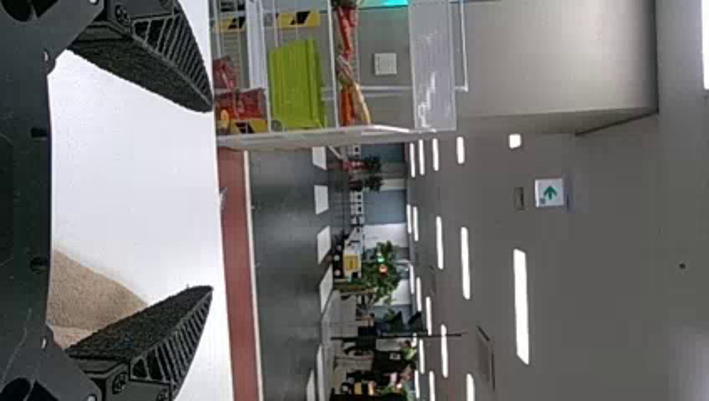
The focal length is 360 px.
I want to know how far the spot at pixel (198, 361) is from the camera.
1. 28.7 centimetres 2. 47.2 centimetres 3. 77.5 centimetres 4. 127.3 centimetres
2
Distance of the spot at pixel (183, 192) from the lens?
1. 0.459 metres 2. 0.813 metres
1
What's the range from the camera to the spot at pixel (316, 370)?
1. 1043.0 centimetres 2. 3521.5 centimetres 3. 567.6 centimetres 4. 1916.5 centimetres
3
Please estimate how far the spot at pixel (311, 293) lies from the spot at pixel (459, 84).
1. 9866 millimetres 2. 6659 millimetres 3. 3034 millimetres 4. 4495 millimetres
4
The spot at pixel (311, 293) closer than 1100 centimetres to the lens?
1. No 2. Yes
2
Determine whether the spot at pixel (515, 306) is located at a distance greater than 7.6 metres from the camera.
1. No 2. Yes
1
